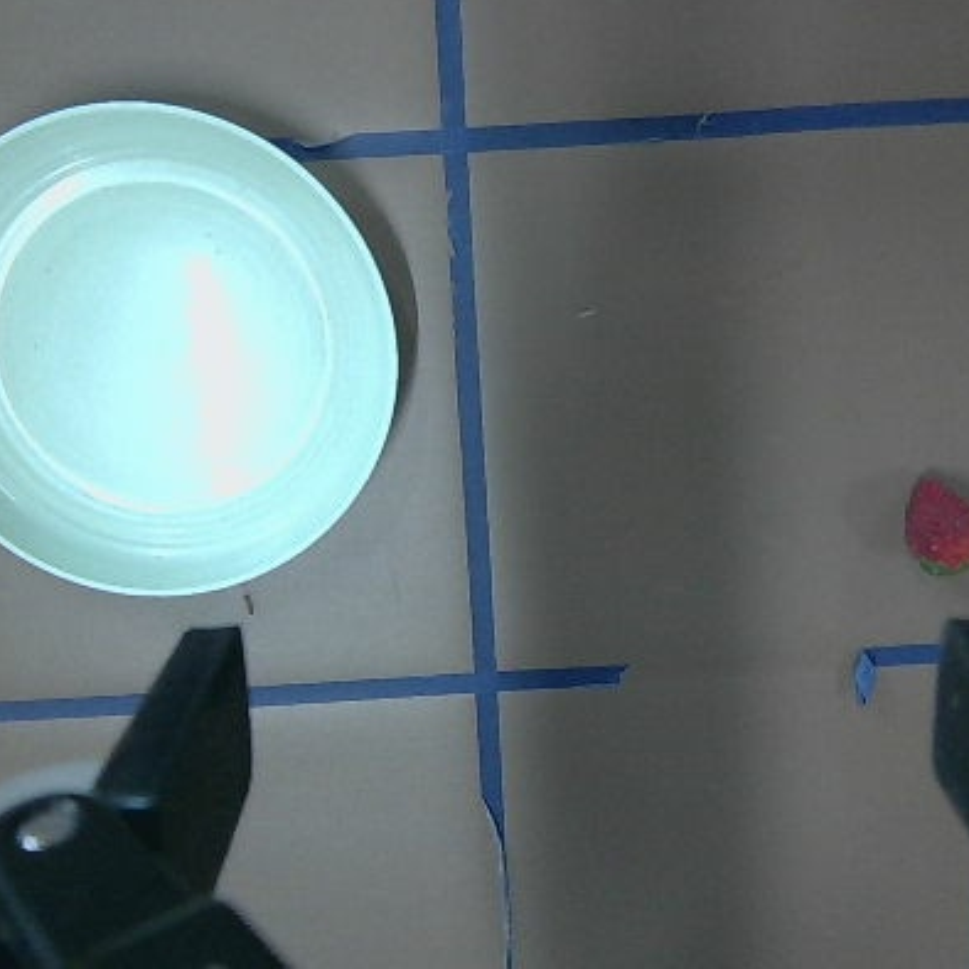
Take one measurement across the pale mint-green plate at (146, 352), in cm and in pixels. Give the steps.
Physical size ≈ 20.0 cm
Edges: (31, 123), (257, 574)
Size in pixels = √((257 − 31)² + (574 − 123)²) = 504 px
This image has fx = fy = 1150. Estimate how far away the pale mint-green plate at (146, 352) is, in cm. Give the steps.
Depth = focal length × physical size / size in pixels = 1150 × 20.0 / 504 = 45.6 cm
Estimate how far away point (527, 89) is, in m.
0.456
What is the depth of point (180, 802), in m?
0.116
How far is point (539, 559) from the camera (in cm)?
50.0
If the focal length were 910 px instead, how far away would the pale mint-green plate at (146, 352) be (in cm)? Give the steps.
Depth = focal length × physical size / size in pixels = 910 × 20.0 / 504 = 36.1 cm
